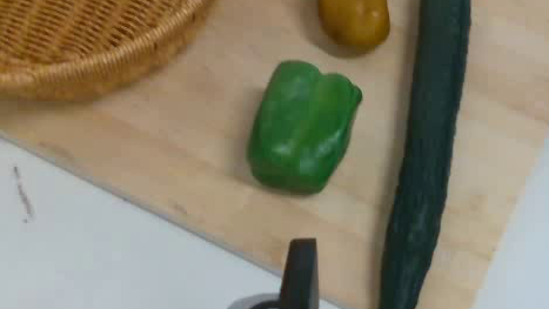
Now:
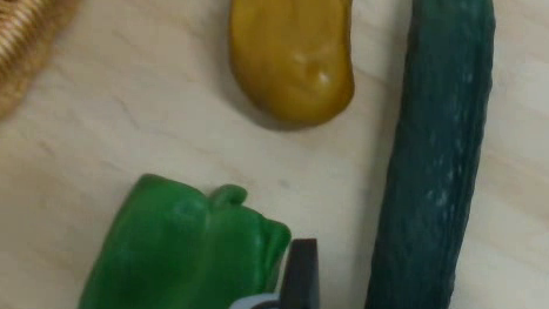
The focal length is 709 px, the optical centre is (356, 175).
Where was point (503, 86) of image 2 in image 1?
[478, 31]
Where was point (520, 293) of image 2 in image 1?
[495, 145]
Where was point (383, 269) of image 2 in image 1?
[414, 120]
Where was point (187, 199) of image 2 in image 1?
[308, 70]
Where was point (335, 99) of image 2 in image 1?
[380, 30]
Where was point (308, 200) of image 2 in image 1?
[364, 96]
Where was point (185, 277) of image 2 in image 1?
[309, 109]
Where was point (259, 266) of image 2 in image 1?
[348, 105]
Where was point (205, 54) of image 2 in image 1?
[297, 17]
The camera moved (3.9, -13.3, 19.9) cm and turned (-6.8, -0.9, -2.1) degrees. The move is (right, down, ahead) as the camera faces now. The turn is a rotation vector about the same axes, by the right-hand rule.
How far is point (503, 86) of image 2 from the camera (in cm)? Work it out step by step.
In image 1: (478, 31)
Lens distortion: small
Corrected for the turn = (478, 31) rotated by (6.8, 0.9, 2.1) degrees = (501, -55)
Parallax in y = -55 - 86 = -141 px
Pixels from centre = -55 - 175 = -230 px
Depth = (focal length * move down - pixels from centre * move ahead) / parallax = (709 * (-13.3) - (-230) * 19.9) / (-141) = (-9429.7 - (-4577)) / (-141) = -4852.7 / (-141) = 34.4 cm
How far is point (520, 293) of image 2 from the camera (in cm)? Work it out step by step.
In image 1: (495, 145)
Lens distortion: small
Corrected for the turn = (495, 145) rotated by (6.8, 0.9, 2.1) degrees = (511, 65)
Parallax in y = 65 - 293 = -228 px
Pixels from centre = 65 - 175 = -110 px
Depth = (focal length * move down - pixels from centre * move ahead) / parallax = (709 * (-13.3) - (-110) * 19.9) / (-228) = (-9429.7 - (-2189)) / (-228) = -7240.7 / (-228) = 31.8 cm
